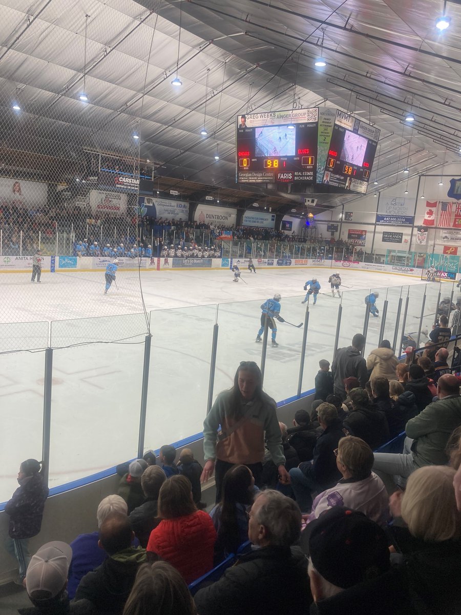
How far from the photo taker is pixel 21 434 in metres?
4.02

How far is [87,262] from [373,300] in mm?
10629

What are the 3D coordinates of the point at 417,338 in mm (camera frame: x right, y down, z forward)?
(4062, 672, 10008)

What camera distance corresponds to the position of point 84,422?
467 cm

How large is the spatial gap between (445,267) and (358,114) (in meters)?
14.4

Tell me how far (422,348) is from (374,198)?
3660 cm

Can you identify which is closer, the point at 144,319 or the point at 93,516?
the point at 93,516

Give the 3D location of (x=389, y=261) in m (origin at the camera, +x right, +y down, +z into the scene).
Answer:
(12.58, -3.64, 36.59)

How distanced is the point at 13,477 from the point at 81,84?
50.7 ft

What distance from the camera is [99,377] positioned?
15.7 ft

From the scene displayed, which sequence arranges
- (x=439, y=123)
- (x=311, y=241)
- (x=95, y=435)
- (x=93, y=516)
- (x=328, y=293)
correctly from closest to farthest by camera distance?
(x=93, y=516), (x=95, y=435), (x=328, y=293), (x=439, y=123), (x=311, y=241)

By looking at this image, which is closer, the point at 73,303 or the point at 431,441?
the point at 431,441

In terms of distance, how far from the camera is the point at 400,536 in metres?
1.57

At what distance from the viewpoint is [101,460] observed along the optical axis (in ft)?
14.7

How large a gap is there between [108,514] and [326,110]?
1166 centimetres

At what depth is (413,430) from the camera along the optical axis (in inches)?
117

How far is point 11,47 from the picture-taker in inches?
518

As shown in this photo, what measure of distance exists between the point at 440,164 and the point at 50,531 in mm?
40446

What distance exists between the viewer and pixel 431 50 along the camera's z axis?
27.5ft

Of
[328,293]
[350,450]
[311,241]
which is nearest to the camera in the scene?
[350,450]

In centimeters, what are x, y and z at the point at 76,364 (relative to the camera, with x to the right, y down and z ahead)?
(-145, 54, 434)

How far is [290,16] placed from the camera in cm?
943

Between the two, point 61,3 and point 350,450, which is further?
point 61,3
